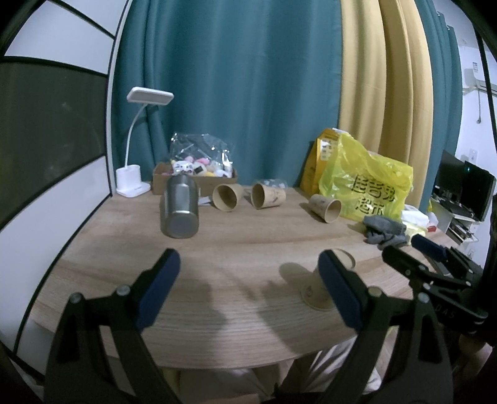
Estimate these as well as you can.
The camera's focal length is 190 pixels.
the cup located at (263, 197) span across - 58 millimeters.
closer to viewer the yellow plastic bag located at (375, 184) vs the dark grey cylinder located at (180, 201) - The dark grey cylinder.
depth to the cup located at (263, 197) - 538 millimeters.
length of the cup located at (263, 197) - 96 millimeters.
